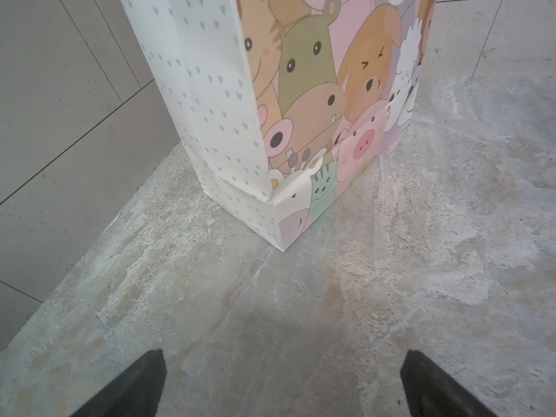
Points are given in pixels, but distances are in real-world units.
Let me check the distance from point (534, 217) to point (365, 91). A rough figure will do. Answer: 154 mm
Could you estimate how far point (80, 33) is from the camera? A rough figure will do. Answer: 258 mm
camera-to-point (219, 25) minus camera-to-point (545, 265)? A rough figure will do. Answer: -60 mm
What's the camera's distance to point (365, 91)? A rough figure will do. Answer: 174 mm
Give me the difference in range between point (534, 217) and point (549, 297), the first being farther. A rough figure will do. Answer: 35 mm
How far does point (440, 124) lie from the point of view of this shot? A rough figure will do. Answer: 268 mm
